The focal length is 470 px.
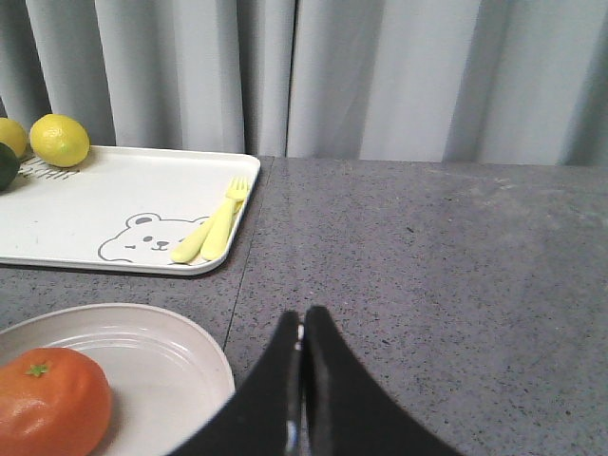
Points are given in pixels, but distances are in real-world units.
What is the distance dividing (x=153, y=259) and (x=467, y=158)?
1.577ft

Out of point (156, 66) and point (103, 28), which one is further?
point (156, 66)

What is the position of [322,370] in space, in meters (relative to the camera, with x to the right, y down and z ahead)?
(0.004, 0.027, 0.084)

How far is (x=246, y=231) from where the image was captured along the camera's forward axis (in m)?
0.501

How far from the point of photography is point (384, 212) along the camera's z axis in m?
0.548

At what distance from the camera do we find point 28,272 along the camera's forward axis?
0.432 m

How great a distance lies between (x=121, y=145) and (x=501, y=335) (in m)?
0.568

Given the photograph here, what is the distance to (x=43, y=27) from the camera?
625mm

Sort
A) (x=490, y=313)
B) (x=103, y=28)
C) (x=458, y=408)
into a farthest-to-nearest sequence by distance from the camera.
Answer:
(x=103, y=28) > (x=490, y=313) > (x=458, y=408)

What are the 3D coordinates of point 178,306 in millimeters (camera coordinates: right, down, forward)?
(-104, 76, 397)

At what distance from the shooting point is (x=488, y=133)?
0.684m

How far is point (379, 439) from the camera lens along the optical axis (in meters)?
0.063

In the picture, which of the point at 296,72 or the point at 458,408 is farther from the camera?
the point at 296,72

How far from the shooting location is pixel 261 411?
7.1 centimetres

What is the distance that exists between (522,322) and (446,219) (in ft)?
0.554

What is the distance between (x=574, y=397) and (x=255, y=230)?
12.48 inches

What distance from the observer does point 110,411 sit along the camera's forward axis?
12.13 inches

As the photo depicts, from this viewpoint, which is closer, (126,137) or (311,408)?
(311,408)

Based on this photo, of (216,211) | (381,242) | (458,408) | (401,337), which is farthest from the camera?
(216,211)

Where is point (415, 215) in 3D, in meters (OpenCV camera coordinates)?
(0.133, -0.002, 0.543)

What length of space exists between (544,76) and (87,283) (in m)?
0.606

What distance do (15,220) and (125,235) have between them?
125 millimetres

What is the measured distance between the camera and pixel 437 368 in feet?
1.135
